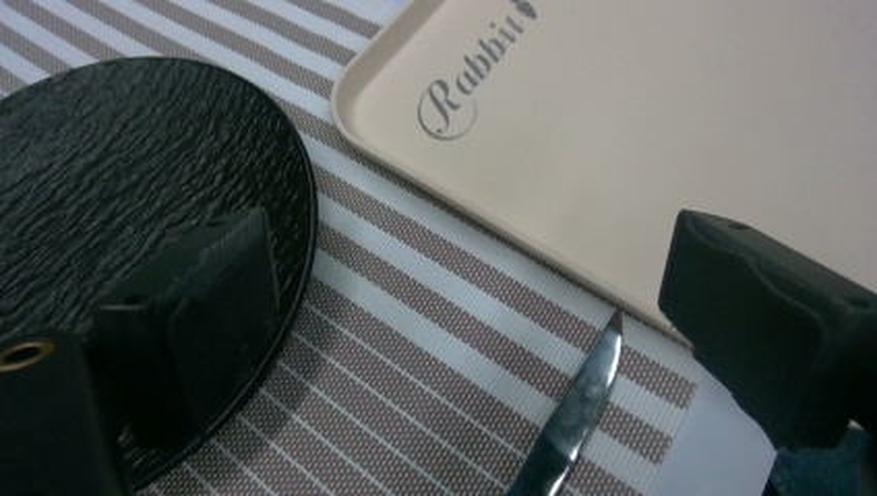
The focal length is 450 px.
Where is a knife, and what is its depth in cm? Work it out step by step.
Pixel: (573, 414)
Edges: (561, 403), (595, 422)
Size in pixels = √((595 - 561)² + (422 - 403)²) = 39 px
Actual size ≈ 1.4 cm
Distance = focal length · actual size / size in pixels = 450 · 1.4 / 39 = 16.2 cm
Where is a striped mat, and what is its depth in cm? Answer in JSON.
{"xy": [435, 342], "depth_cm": 18.5}
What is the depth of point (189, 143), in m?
0.218
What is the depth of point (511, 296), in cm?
19.0
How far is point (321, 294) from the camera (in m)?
0.197
